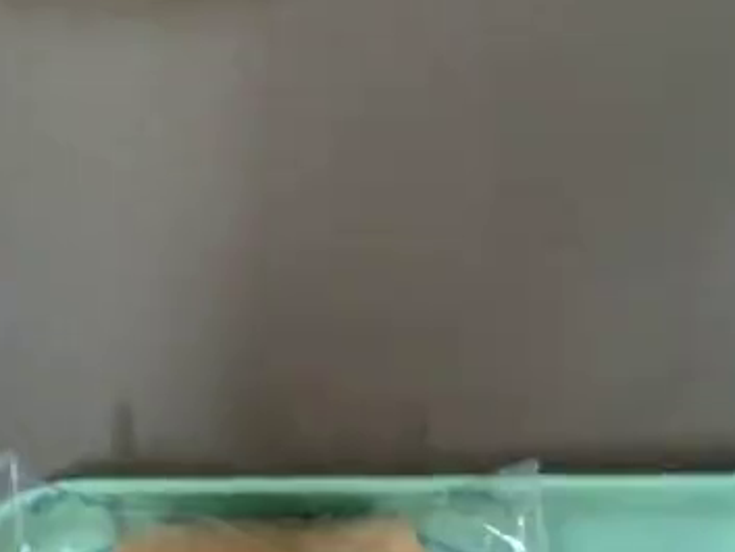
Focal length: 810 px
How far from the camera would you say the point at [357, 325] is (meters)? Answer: Roughly 0.20 meters
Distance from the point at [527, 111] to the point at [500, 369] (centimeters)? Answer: Roughly 6 centimeters
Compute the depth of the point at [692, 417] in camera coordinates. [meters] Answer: Roughly 0.20 meters
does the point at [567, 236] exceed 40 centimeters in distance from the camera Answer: No
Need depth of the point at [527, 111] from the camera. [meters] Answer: Roughly 0.20 meters
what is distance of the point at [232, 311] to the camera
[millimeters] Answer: Roughly 201 millimeters
